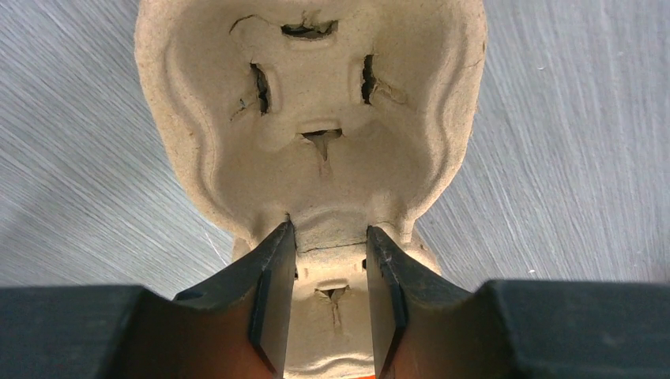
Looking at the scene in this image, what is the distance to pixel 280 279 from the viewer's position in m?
0.105

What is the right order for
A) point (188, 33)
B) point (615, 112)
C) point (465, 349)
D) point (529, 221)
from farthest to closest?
point (529, 221)
point (615, 112)
point (188, 33)
point (465, 349)

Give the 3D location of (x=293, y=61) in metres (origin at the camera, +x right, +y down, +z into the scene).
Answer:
(-0.016, -0.051, 0.135)

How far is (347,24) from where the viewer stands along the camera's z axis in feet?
0.414

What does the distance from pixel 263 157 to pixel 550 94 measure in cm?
19.9

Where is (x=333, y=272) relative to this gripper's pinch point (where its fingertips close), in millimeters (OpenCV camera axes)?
(2, 19, 7)

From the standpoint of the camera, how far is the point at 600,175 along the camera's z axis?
10.82 inches

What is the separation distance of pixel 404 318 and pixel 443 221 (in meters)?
0.218

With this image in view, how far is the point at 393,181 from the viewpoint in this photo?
0.453 feet

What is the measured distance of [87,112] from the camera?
182mm

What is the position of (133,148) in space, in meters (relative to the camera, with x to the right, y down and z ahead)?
(-0.117, -0.025, 0.197)

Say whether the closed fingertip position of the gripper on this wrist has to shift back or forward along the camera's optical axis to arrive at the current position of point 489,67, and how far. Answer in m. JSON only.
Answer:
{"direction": "forward", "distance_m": 0.060}

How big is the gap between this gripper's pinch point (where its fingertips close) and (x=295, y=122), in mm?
50

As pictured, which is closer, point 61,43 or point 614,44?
point 61,43

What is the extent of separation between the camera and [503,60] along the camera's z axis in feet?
0.683

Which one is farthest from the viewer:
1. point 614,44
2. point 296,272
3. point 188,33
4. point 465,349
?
point 614,44

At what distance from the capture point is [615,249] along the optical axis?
1.092 ft

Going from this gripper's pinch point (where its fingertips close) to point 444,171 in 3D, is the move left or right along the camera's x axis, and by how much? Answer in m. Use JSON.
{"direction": "right", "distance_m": 0.042}

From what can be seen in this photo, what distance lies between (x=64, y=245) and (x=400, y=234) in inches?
8.76

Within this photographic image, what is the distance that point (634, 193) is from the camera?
0.294 m

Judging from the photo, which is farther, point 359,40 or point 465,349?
point 359,40

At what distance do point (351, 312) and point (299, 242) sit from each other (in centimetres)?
4.7

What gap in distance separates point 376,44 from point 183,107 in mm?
75

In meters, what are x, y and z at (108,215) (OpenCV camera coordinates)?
(-0.146, 0.016, 0.218)

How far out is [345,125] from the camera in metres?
0.151

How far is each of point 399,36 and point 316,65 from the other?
35 mm

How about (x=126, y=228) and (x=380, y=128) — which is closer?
(x=380, y=128)
